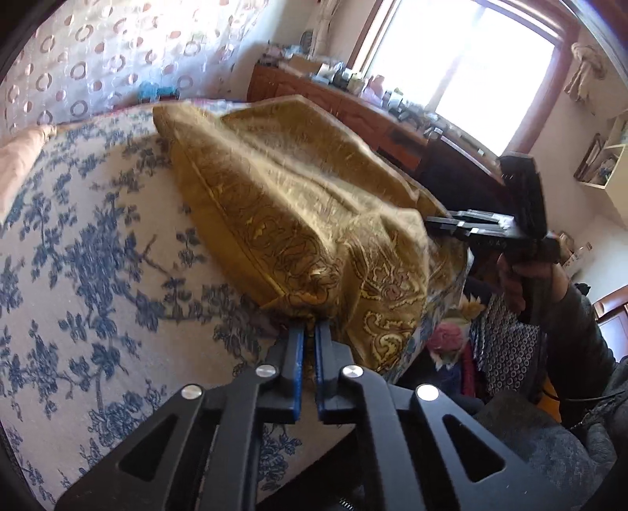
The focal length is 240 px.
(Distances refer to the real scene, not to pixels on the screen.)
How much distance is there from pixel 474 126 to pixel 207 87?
2.062m

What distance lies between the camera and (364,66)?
1462 millimetres

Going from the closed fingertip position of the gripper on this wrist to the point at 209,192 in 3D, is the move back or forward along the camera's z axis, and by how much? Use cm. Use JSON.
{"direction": "forward", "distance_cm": 2.7}

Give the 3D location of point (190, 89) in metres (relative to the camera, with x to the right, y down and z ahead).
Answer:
(-0.982, -1.396, 1.400)

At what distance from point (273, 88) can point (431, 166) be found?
1552 mm

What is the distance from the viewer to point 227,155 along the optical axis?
172mm

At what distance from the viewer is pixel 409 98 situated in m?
1.278

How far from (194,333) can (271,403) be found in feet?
0.239

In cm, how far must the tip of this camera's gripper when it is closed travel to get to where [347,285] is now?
3.0

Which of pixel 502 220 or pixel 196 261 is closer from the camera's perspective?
pixel 196 261

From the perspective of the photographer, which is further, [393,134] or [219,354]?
[393,134]

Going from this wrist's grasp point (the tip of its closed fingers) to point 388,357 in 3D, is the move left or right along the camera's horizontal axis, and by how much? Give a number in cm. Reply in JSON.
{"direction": "right", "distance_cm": 4.3}

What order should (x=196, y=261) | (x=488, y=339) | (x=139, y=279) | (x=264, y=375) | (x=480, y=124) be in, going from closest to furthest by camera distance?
(x=264, y=375) → (x=139, y=279) → (x=196, y=261) → (x=488, y=339) → (x=480, y=124)

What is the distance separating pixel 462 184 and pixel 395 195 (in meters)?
0.613

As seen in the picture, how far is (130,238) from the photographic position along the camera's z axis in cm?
13.5

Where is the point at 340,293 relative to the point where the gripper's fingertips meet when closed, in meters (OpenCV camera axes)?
(0.016, -0.018, 0.000)

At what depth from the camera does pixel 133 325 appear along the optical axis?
103 mm

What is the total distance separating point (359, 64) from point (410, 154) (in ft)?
3.519

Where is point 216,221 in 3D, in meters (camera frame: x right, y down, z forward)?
(-0.064, -0.027, 0.153)

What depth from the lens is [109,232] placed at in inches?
5.10

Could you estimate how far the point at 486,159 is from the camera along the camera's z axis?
1100 millimetres

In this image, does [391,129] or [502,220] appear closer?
[502,220]

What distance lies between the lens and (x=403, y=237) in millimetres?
165

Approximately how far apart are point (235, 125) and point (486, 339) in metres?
0.623

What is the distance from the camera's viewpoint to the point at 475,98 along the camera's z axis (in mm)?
1040

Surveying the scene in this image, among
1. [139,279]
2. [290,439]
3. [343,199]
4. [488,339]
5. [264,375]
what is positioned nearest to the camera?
[264,375]

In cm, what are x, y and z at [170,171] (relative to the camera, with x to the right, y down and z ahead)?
(-13.6, -8.7, 19.4)
